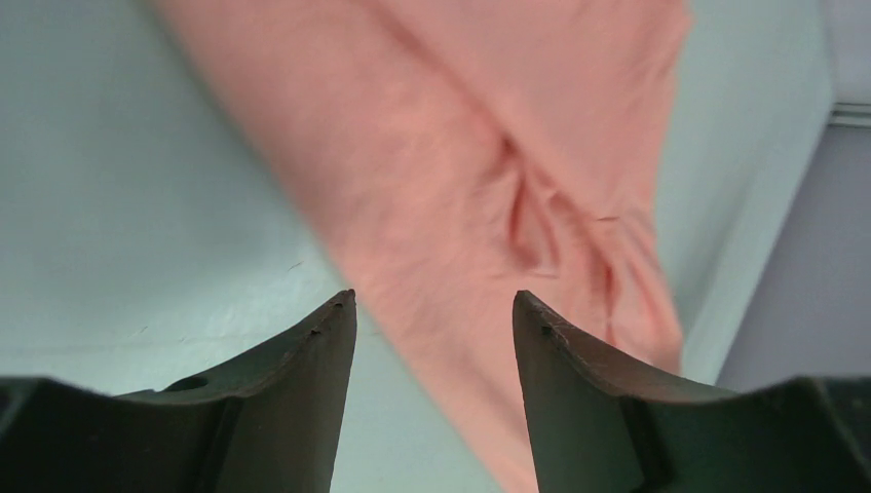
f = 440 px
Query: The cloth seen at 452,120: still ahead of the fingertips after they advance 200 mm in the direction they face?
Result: no
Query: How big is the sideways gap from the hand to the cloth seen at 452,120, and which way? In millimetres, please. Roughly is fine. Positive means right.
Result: 8
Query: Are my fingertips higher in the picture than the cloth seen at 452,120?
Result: no
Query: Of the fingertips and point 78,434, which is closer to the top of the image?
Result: the fingertips
